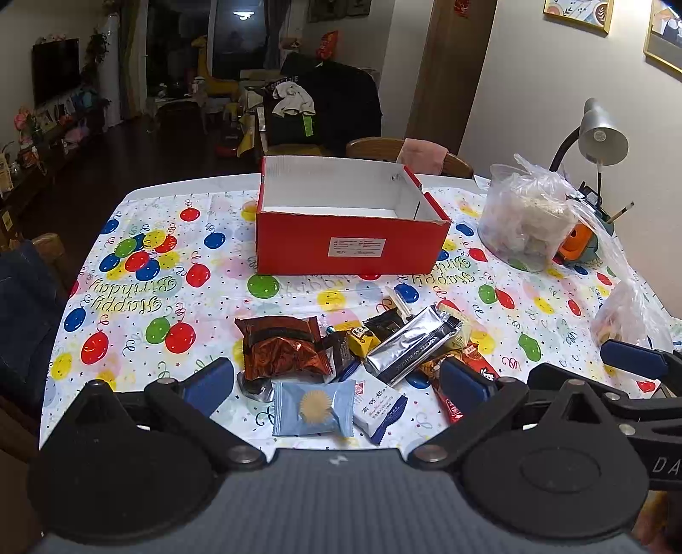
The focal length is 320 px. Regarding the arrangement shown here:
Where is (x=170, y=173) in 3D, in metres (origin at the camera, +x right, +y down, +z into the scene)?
(-1.338, -0.889, 2.199)

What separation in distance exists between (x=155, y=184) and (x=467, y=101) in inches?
103.56

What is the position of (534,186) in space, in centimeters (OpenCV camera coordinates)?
(37.1, -18.4, 49.8)

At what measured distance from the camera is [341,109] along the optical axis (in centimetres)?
188.5

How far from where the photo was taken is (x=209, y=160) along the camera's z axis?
2411 millimetres

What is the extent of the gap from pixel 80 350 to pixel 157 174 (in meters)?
2.38

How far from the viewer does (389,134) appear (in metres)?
2.27

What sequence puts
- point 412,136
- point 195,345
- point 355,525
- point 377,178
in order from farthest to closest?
1. point 412,136
2. point 377,178
3. point 195,345
4. point 355,525

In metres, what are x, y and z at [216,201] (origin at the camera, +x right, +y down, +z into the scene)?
(-0.247, -0.168, 0.604)

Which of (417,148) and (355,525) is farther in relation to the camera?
(417,148)

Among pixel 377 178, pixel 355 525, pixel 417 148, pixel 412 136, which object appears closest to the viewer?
pixel 355 525

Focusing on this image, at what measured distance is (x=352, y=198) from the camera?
0.63m

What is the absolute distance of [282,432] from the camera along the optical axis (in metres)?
0.30

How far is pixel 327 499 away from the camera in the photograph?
4.7 centimetres

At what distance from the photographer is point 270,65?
12.634 ft

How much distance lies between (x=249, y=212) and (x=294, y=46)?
14.898 feet

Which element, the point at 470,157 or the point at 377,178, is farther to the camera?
the point at 470,157

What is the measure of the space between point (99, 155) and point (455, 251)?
3571 millimetres

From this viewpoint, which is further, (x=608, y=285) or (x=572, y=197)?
(x=608, y=285)

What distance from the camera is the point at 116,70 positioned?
281.9 cm

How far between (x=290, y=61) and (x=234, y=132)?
1.82 meters

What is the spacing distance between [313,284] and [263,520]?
1.408 feet

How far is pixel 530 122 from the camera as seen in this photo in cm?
93.1
